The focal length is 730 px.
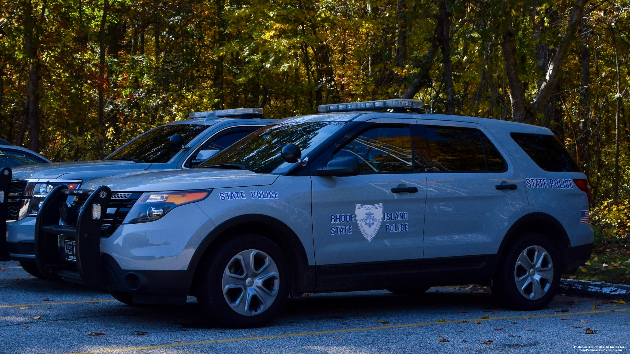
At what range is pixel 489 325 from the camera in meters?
6.33

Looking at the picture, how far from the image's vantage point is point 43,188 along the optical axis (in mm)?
7574

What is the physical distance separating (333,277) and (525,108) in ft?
23.9

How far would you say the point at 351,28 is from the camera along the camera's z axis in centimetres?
2127

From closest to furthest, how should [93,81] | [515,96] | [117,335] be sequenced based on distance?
1. [117,335]
2. [515,96]
3. [93,81]

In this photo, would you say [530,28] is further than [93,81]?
No

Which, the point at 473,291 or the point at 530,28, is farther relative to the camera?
the point at 530,28

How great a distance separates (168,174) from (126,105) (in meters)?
21.8

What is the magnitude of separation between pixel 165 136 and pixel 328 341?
4.80m

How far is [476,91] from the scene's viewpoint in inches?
512

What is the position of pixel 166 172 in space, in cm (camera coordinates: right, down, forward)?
(-127, -4, 623)

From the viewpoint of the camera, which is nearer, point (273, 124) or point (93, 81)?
point (273, 124)

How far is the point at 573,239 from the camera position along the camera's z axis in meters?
7.55

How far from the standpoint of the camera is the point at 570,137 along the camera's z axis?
25797mm

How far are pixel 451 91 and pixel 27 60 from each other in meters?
11.0

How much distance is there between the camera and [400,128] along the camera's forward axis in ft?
22.0

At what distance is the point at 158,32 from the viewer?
28375 millimetres

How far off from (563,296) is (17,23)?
14.8 meters

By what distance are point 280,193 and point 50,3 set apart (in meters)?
15.1

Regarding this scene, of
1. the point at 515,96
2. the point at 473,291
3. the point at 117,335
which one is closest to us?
the point at 117,335

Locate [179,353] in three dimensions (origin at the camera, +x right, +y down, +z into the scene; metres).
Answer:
(-0.90, 1.18, 4.88)

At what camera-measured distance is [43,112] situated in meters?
26.2

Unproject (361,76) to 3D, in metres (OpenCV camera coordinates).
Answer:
(1.47, -3.19, 23.11)
